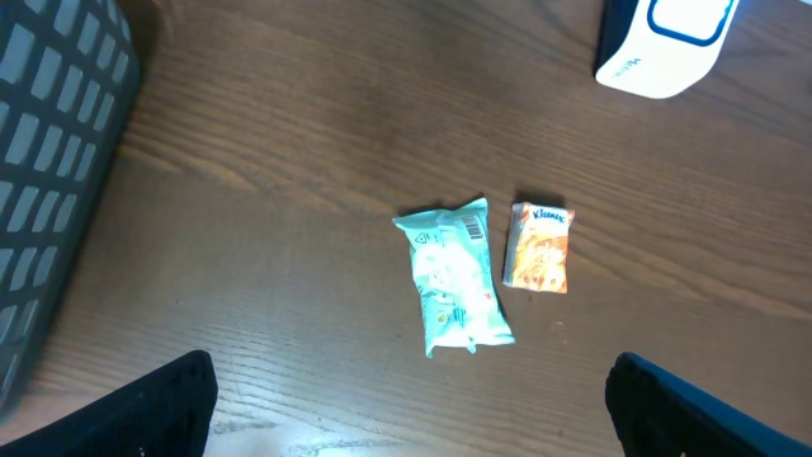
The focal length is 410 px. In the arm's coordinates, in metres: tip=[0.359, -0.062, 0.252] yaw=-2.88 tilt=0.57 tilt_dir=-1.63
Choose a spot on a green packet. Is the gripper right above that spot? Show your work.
Green packet: pixel (447, 234)
Where the gripper would land: (346, 293)
Offset right in the picture ≈ 0.077 m
Offset up in the picture ≈ 0.050 m
Picture right, in the arm's axes = (cos(yaw), sin(yaw)) = (cos(-2.88), sin(-2.88)) = (-0.966, -0.259)
Picture up, in the arm's axes = (-sin(yaw), cos(yaw)) = (0.259, -0.966)
Move = offset right · picture right + offset up · picture up = 0.077 · (-0.966, -0.259) + 0.050 · (0.259, -0.966) = (-0.061, -0.068) m
Goal = tip + move = (0.359, -0.062) + (-0.061, -0.068) = (0.298, -0.130) m
Length of the move = √((-0.061)² + (-0.068)²) = 0.091 m
Lined up (within 0.02 m)? 0.091 ≥ 0.02, so no
